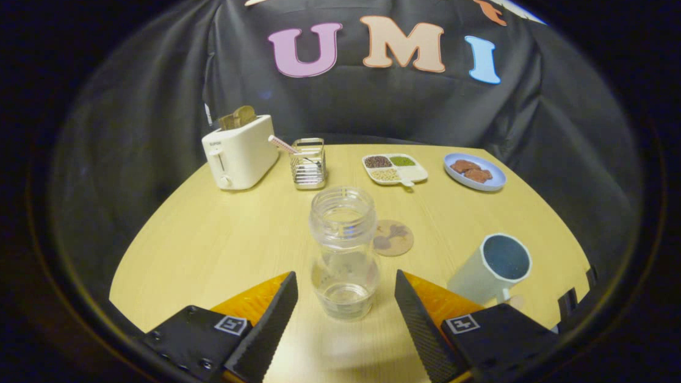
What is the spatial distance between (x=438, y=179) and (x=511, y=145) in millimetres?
717

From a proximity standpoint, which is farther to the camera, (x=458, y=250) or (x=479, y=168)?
(x=479, y=168)

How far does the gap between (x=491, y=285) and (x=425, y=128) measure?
748mm

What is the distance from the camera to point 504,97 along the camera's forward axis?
0.59 meters

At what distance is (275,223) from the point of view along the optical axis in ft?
1.11

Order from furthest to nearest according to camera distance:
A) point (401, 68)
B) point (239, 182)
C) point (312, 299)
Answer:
point (401, 68) > point (239, 182) > point (312, 299)

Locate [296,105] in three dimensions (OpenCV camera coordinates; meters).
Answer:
(-0.173, -0.383, 0.702)

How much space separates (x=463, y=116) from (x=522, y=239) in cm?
66.3

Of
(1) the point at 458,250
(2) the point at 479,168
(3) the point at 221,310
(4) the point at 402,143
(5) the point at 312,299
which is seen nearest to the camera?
(3) the point at 221,310

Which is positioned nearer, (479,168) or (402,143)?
(479,168)

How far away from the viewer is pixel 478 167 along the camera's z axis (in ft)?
1.57

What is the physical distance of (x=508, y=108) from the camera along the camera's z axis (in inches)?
24.37

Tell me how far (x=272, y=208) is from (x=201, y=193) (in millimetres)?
239

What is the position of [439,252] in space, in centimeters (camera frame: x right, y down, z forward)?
(15.3, 10.8, 27.2)

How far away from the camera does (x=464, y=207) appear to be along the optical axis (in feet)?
1.18

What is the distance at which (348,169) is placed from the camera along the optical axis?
494 millimetres

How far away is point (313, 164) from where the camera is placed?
40.0 centimetres

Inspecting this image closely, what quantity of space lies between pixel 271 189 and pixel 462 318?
0.43 meters

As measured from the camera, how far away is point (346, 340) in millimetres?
163

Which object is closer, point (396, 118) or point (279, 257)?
point (279, 257)

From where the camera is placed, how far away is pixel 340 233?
0.11m

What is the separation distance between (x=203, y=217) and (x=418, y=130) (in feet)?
2.63

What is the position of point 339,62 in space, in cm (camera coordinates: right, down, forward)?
(-1.3, -55.5, 60.1)
